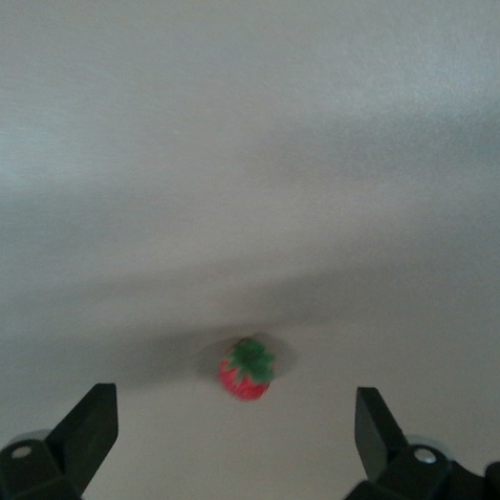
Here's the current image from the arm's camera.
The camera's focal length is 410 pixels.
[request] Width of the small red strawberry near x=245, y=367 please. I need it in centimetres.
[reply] Approximately 2.9cm.
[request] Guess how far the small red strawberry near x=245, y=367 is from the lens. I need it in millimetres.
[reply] Approximately 222mm.
